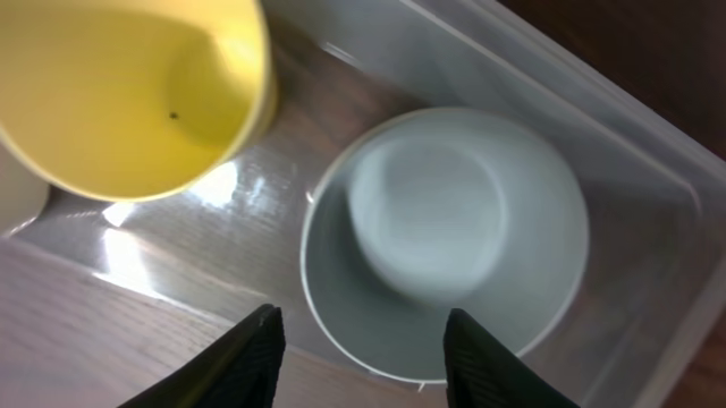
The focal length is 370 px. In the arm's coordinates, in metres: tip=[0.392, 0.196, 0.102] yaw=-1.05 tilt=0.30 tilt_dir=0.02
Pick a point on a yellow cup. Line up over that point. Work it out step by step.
Yellow cup: pixel (137, 81)
Spot straight below the gripper: (334, 242)
Gap right in the image ~ -0.083 m
Gap up in the image ~ 0.074 m
Image right, in the arm's axes = (cos(yaw), sin(yaw)) = (cos(-1.05), sin(-1.05)) = (0.498, -0.867)
Image up, in the arm's axes = (-sin(yaw), cos(yaw)) = (0.867, 0.498)
Move = gap right * image right + gap up * image up = -0.083 * (0.498, -0.867) + 0.074 * (0.867, 0.498) = (0.023, 0.109) m
New position = tip + move = (0.392, 0.196) + (0.023, 0.109) = (0.415, 0.305) m
Distance to move = sqrt(0.023**2 + 0.109**2) = 0.111 m
Lined up before the move (within 0.02 m)? 0.111 >= 0.02, so no
